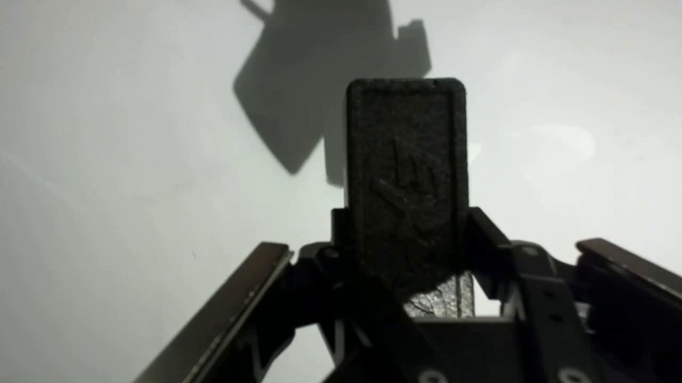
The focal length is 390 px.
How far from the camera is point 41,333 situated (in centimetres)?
28.9

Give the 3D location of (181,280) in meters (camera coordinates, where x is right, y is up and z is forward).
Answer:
(-0.119, -0.066, 0.292)

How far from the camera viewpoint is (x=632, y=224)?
29.0 cm

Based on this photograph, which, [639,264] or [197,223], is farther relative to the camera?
[197,223]

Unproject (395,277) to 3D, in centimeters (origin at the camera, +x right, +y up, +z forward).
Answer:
(2.1, -3.4, 15.3)

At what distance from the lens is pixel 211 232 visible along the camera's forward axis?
29.5 cm

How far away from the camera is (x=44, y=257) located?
0.943 feet

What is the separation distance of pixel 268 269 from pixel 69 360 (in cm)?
27.7

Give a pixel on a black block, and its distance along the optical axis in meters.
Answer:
[408,159], 0.160 meters

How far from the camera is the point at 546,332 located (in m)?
0.083

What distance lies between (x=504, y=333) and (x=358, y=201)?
3.01 inches

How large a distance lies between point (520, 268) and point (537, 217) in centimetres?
19.8

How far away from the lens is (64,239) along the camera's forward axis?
0.287 metres

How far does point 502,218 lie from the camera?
289 mm

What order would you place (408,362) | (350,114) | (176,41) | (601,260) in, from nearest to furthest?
(408,362) → (601,260) → (350,114) → (176,41)

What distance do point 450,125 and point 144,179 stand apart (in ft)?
0.753

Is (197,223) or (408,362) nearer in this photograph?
(408,362)

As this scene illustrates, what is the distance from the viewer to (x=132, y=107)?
28.8 cm
